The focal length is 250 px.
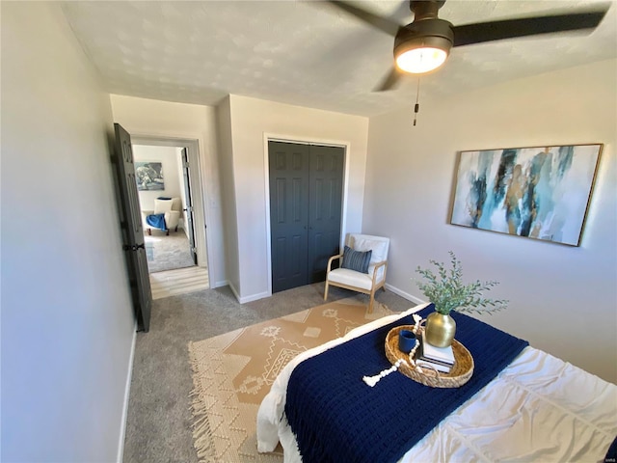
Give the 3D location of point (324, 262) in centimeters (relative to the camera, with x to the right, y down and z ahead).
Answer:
(24, 48, 382)

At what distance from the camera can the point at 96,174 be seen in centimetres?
173

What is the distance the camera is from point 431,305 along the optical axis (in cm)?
188

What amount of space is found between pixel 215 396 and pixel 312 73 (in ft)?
8.70

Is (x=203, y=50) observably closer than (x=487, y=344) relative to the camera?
No

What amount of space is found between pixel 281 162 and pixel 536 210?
258 cm

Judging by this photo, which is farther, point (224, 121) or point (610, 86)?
point (224, 121)

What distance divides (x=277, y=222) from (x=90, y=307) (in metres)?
2.20

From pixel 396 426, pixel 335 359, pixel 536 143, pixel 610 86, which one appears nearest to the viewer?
pixel 396 426

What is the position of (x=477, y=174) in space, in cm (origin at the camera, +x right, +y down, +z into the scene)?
(165, -56, 244)

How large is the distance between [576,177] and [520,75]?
949mm

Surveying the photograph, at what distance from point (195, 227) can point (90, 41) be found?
114 inches

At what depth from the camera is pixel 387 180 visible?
3.42 metres

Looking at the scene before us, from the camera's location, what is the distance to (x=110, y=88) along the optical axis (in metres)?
2.43

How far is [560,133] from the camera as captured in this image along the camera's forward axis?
1959 millimetres

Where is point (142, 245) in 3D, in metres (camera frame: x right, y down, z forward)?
(-1.74, 0.15, 2.61)

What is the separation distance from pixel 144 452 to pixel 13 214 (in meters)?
1.55

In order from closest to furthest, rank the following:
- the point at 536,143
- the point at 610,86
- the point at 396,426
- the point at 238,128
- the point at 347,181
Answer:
1. the point at 396,426
2. the point at 610,86
3. the point at 536,143
4. the point at 238,128
5. the point at 347,181

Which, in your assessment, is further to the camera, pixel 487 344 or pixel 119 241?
pixel 119 241

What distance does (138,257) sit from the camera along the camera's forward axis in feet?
7.92

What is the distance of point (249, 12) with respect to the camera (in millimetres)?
1338

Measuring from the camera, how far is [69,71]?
4.44 ft

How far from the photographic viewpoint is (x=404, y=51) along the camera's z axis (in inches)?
47.6
